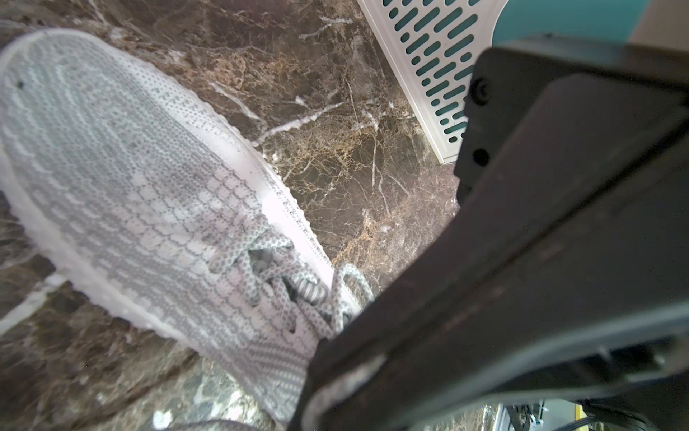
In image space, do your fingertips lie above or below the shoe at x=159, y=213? below
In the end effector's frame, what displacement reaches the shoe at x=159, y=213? left: 0.069m, up: 0.046m, forward: 0.021m
